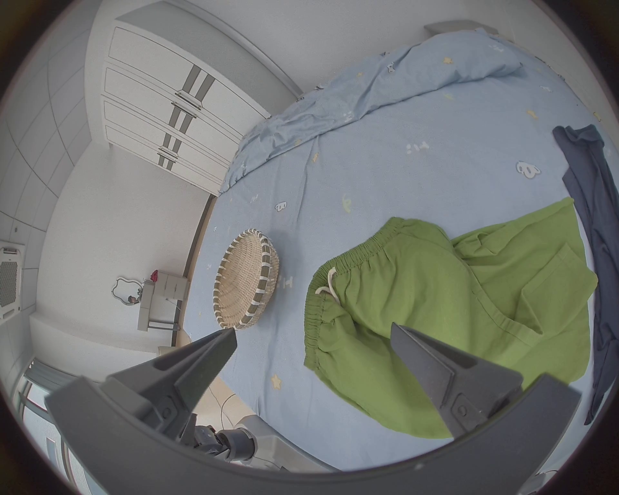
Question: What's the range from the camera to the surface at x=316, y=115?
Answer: That's 50.0 centimetres.

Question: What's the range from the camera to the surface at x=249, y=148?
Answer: That's 78.7 centimetres.

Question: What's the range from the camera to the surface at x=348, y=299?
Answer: That's 24.5 centimetres.

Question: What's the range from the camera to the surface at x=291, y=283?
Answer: That's 37.9 centimetres.

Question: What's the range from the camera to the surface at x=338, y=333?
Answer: That's 22.0 centimetres.

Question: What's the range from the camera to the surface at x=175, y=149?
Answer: That's 124.7 centimetres.

